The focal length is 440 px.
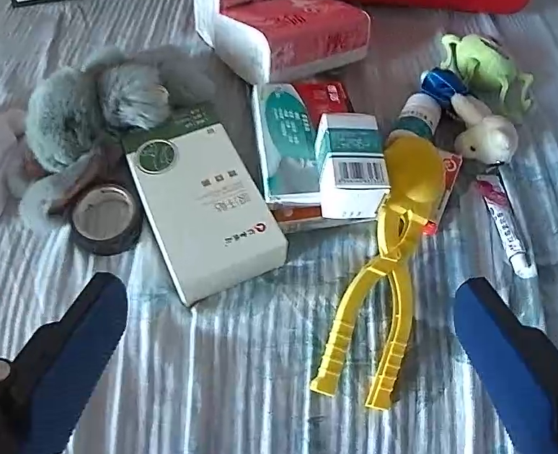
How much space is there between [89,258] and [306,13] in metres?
0.258

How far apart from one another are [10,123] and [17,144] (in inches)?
0.87

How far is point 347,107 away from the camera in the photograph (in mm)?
330

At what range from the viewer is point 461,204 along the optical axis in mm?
332

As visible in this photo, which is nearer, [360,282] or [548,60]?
[360,282]

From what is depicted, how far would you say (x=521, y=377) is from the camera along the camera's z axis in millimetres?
78

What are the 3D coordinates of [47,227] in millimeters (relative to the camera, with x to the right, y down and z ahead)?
(-172, 6, 300)

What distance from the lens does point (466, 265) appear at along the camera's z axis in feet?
1.017

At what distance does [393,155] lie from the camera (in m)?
0.299

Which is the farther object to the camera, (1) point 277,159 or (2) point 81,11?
(2) point 81,11

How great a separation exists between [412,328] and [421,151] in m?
0.123

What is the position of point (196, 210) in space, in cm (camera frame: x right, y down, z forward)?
(-5.3, -1.0, 28.2)

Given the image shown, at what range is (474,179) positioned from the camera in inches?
13.48

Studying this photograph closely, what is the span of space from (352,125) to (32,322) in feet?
0.829

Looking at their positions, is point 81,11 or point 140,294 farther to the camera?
point 81,11

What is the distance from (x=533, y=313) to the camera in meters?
0.293

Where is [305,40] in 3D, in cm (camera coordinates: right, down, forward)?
(2.1, -14.5, 32.7)

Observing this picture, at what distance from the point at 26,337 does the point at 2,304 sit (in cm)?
3.2

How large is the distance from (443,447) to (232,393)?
0.457ft

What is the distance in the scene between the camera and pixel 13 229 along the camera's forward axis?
0.299 metres

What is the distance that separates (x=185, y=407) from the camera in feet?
0.842
